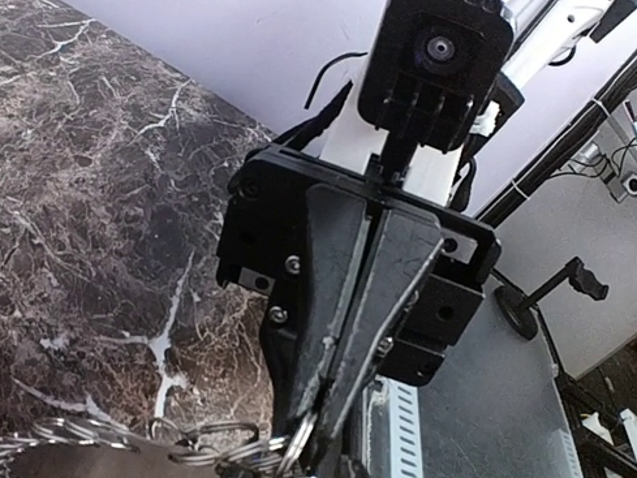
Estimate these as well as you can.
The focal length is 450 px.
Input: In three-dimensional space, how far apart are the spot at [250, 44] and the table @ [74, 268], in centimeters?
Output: About 47.8 cm.
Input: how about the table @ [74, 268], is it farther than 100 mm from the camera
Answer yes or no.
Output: Yes.
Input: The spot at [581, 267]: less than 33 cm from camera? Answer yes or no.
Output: No.
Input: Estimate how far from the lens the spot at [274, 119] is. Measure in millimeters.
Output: About 686 mm.
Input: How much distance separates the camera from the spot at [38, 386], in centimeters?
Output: About 19.8 cm.
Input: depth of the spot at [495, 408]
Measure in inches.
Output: About 19.1 in.
